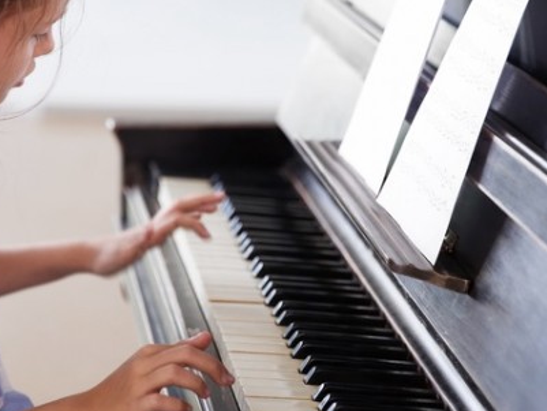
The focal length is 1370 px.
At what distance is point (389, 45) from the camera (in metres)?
1.61

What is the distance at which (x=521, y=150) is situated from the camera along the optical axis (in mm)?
1230

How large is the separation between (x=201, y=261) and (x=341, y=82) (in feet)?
1.13

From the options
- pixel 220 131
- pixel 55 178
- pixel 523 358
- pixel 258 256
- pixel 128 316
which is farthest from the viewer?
pixel 55 178

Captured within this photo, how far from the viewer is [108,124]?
2.22 meters

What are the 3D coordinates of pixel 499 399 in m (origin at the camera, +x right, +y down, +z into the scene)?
(0.19, 0.16, 1.18)

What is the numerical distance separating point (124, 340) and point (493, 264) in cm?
213

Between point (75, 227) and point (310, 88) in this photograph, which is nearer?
point (310, 88)

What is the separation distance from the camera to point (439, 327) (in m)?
1.34

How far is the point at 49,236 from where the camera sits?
391cm

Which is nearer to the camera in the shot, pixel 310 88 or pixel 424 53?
pixel 424 53

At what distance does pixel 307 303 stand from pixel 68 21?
3.79 m

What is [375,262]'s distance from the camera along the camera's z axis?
1592mm

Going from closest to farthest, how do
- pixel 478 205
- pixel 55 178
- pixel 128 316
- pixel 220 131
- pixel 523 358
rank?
pixel 523 358
pixel 478 205
pixel 220 131
pixel 128 316
pixel 55 178

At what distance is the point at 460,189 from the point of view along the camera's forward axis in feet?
4.39

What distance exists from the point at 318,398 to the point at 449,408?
0.13 metres

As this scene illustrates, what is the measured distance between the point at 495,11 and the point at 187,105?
3869 mm

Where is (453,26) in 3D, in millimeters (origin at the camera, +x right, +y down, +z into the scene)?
(211, -210, 1620)

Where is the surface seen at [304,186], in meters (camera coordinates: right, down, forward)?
(0.04, -0.03, 1.96)

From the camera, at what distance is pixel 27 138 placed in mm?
4892

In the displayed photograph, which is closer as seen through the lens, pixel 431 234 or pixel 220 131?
pixel 431 234

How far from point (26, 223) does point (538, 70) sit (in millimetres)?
2834

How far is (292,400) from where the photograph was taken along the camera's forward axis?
4.36ft
